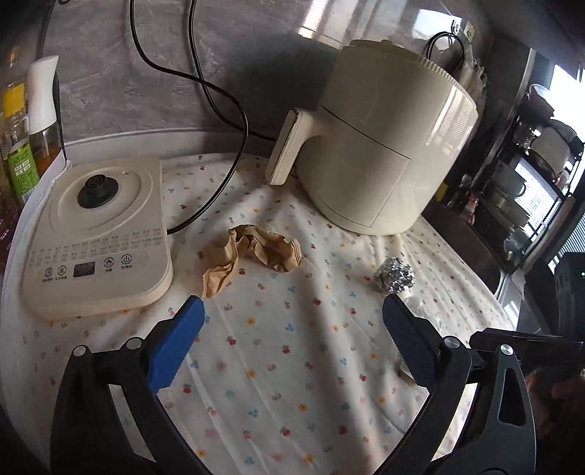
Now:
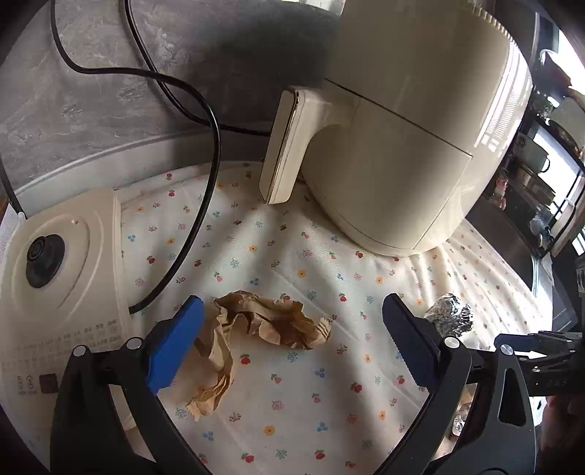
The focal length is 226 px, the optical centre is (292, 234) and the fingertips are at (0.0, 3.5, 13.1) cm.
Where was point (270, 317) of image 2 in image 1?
[263, 243]
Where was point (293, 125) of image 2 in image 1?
[292, 133]
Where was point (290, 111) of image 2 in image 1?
[291, 125]
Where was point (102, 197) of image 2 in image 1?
[151, 161]
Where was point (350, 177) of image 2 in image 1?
[326, 171]
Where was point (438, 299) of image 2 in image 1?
[385, 260]
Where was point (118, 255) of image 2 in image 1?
[161, 198]
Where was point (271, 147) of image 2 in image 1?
[276, 147]
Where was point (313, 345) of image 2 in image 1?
[288, 265]
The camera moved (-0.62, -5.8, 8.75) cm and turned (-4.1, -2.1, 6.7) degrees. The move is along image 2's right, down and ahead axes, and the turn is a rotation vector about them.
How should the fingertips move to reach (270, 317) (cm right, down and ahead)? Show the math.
Same point in image 1: (263, 243)
Lens distortion: small
Corrected for the turn = (263, 243) rotated by (4.1, 2.1, -6.7) degrees = (272, 230)
Parallax in y = 230 - 317 = -87 px
Pixels from centre = 230 - 234 = -4 px
Depth = (focal length · move down - pixels from centre · move ahead) / parallax = (226 · (-5.8) - (-4) · 8.75) / (-87) = (-1310.8 - (-35)) / (-87) = -1275.8 / (-87) = 14.7 cm
Right of the camera ≈ -1.5 cm
Down from the camera ≈ 5.7 cm
Offset = (right, down, depth) - fingertips = (-1.5, 5.7, 14.7) - (0.0, 3.5, 13.1) = (-1.5, 2.2, 1.6) cm
If I closed now, would that point be between the fingertips? no
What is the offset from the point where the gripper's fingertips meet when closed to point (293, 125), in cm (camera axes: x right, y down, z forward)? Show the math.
Same point in image 1: (292, 133)
Lens distortion: too large to triangulate
Depth by eye ≈ 15.4 cm
Right of the camera ≈ 0.1 cm
Down from the camera ≈ -8.1 cm
Offset = (right, down, depth) - fingertips = (0.1, -8.1, 15.4) - (0.0, 3.5, 13.1) = (0.1, -11.6, 2.3) cm
If I closed now, would that point be between the fingertips? no
